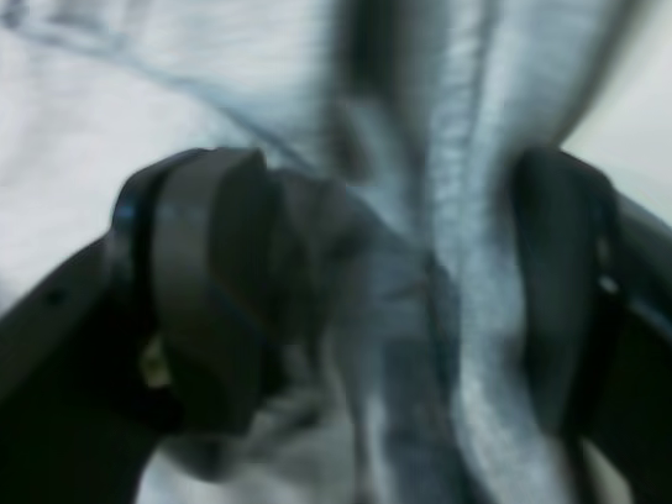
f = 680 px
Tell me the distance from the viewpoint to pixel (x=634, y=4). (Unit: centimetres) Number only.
9.6
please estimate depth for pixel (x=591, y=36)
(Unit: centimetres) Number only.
9.9
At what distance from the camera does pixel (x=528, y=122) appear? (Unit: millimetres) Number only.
104
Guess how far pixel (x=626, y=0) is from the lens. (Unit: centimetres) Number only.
9.6
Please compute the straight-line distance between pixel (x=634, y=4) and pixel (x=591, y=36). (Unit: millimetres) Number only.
8
